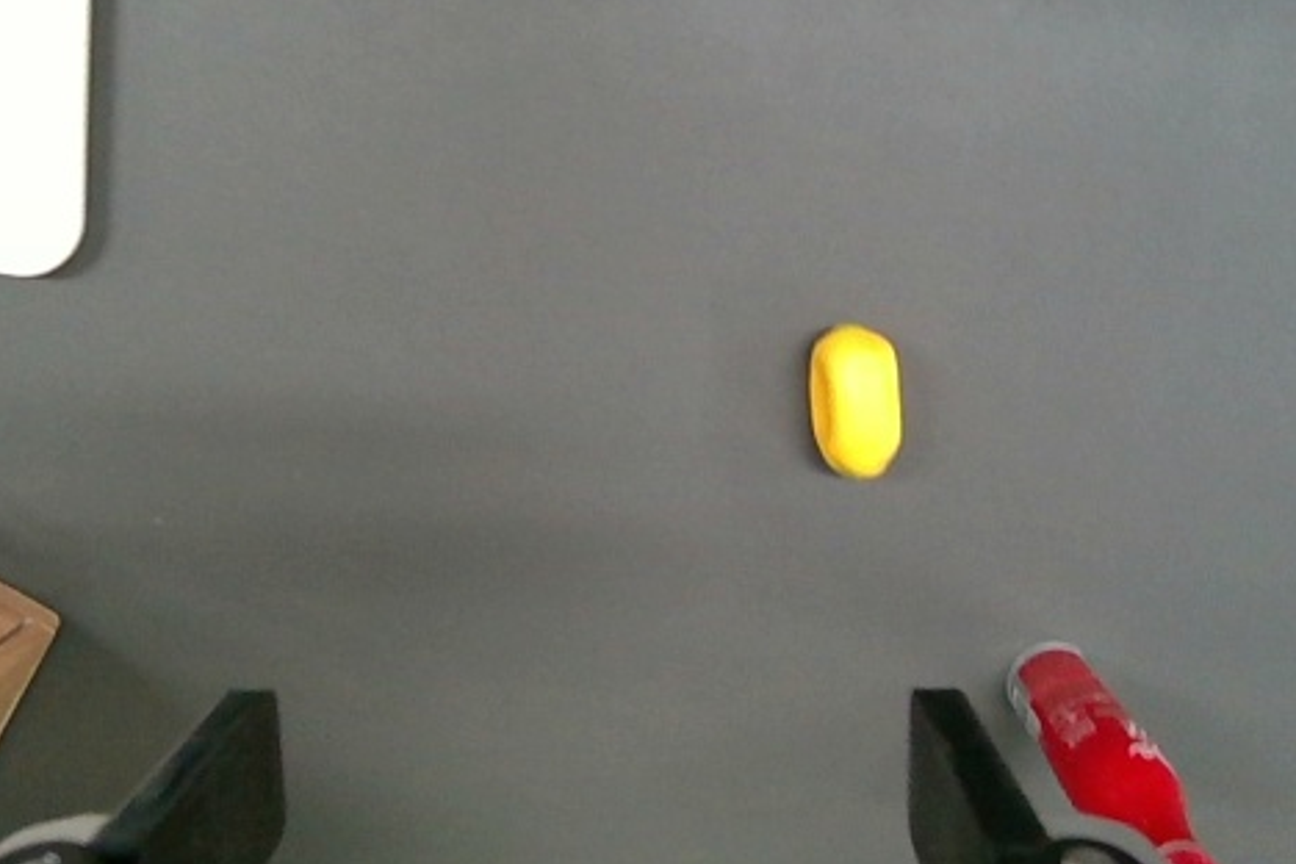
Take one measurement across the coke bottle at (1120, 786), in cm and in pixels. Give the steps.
Real size ≈ 4.8 cm
Edge pixels: (1087, 815), (1161, 753)
Size in the image = √((1161 - 1087)² + (815 - 753)²) = 97 px
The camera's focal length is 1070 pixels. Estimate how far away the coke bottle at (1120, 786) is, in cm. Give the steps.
Depth = focal length · real size / size in the image = 1070 · 4.8 / 97 = 52.9 cm
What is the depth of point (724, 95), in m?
0.566
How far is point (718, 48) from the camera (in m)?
0.561
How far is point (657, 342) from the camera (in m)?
0.591
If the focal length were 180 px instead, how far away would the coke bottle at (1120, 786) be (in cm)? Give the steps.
Depth = focal length · real size / size in the image = 180 · 4.8 / 97 = 8.9 cm
